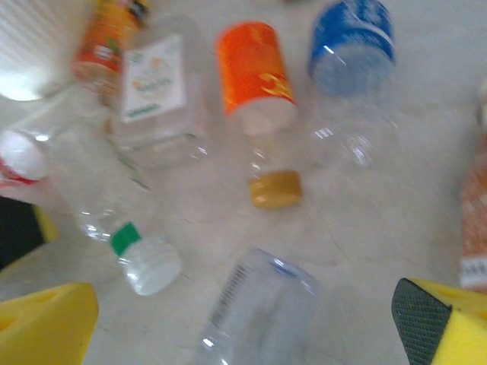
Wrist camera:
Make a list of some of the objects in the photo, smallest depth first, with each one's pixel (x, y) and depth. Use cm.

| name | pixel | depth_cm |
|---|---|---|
| clear plastic bottle | [351, 65] | 22.1 |
| clear plastic container | [262, 314] | 22.1 |
| orange labeled bottle | [259, 104] | 23.1 |
| clear plastic bottle | [105, 200] | 24.9 |
| clear plastic container | [161, 106] | 25.6 |
| clear plastic container | [87, 172] | 26.2 |
| orange labeled bottle | [97, 62] | 29.8 |

